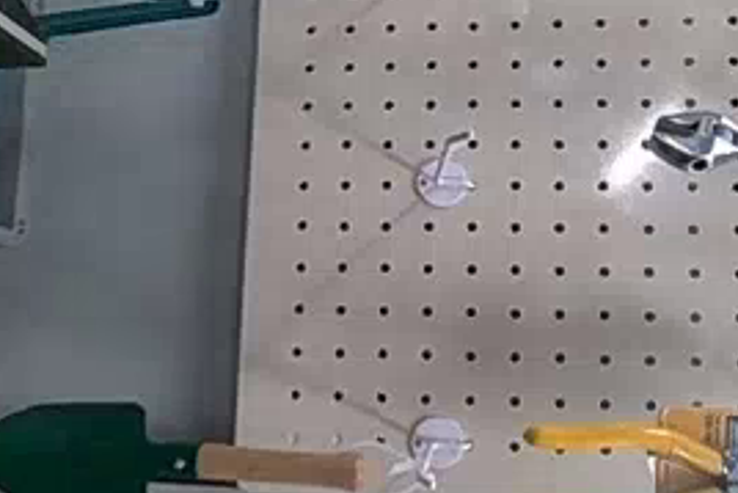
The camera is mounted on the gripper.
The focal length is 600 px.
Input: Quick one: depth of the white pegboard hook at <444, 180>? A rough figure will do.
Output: Approximately 40 cm
